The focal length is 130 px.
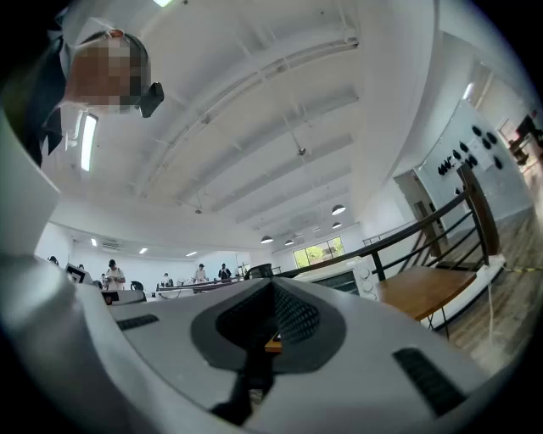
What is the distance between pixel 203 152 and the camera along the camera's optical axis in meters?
2.481

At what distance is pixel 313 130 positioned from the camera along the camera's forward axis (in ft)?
8.740

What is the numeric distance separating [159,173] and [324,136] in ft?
13.453

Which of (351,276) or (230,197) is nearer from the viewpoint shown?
(351,276)

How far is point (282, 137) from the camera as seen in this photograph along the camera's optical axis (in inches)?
106.74

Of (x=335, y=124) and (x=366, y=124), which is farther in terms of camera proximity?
(x=335, y=124)

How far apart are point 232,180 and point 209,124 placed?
6.057ft

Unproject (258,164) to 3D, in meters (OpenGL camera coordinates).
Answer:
(-0.348, 1.360, -3.333)

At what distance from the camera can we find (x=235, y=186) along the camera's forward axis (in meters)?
3.856

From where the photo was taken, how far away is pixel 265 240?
514.0 cm

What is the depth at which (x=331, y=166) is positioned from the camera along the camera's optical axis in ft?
12.497

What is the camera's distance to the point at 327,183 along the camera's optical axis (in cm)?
441.2

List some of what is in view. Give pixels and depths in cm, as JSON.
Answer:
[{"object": "oven", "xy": [338, 273], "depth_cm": 53.0}]

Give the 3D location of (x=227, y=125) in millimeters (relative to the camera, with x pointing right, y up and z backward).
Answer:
(-842, 1732, -2124)

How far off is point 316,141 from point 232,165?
7.372 feet

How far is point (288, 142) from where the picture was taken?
2.877m

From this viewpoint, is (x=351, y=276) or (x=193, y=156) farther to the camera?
(x=193, y=156)

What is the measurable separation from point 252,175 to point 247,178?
0.188m
